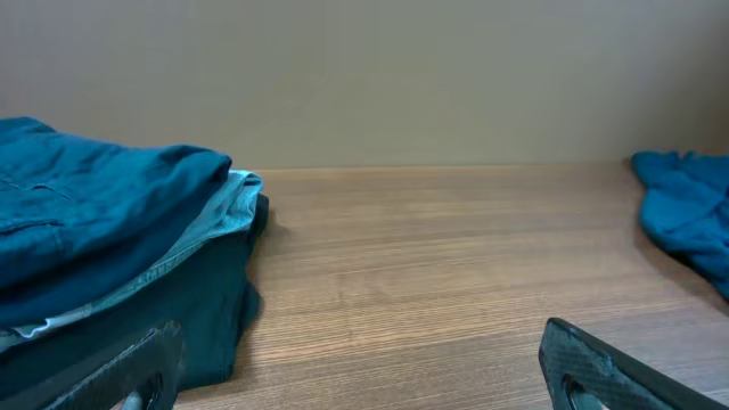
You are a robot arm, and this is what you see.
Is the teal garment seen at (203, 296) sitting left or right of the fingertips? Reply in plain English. For alignment with the teal garment seen at (203, 296), the direction of travel is left.
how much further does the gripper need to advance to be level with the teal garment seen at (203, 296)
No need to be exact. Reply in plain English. The forward offset of the teal garment seen at (203, 296) from the gripper's fingertips along the gripper's pointing direction is 166 mm.
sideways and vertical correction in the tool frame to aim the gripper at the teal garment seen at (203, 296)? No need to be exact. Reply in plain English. Aligning the claw with the teal garment seen at (203, 296) in the tool frame takes 132 mm to the left and 127 mm down.
